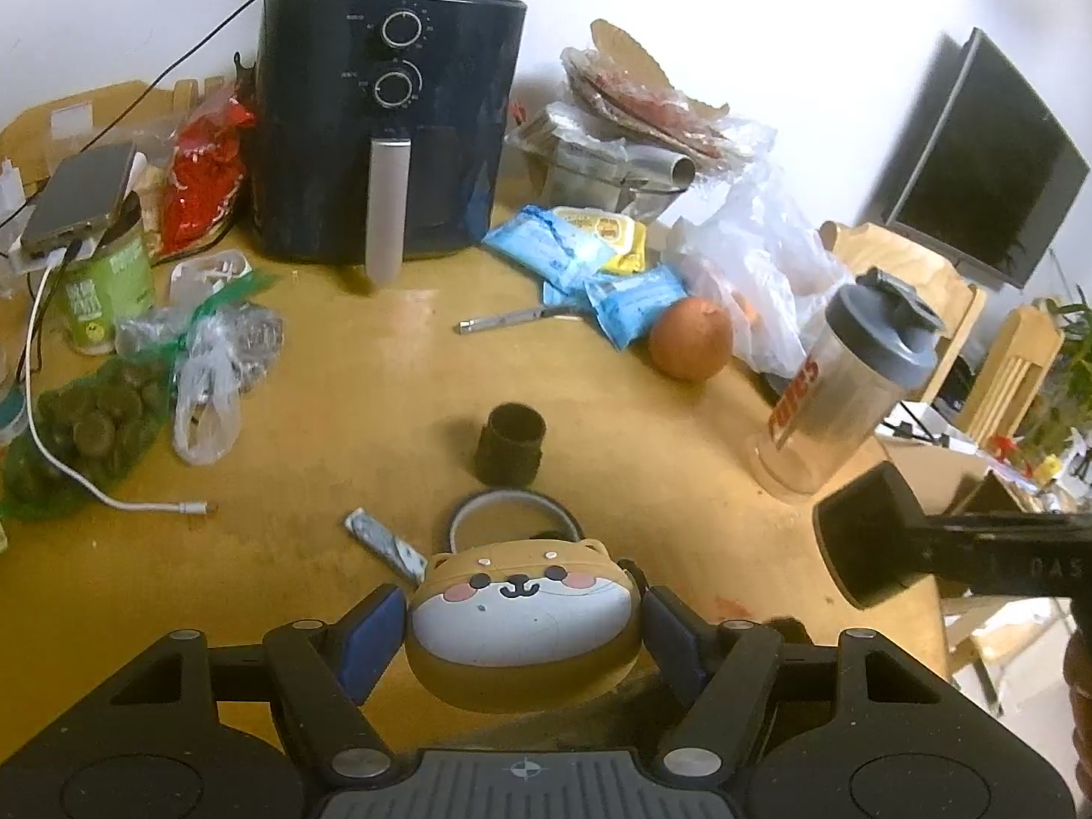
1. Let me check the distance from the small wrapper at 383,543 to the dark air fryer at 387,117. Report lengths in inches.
13.9 inches
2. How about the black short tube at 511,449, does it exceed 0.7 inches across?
yes
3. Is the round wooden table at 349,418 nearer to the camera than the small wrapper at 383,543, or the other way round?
the small wrapper
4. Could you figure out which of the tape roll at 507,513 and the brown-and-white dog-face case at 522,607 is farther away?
the tape roll
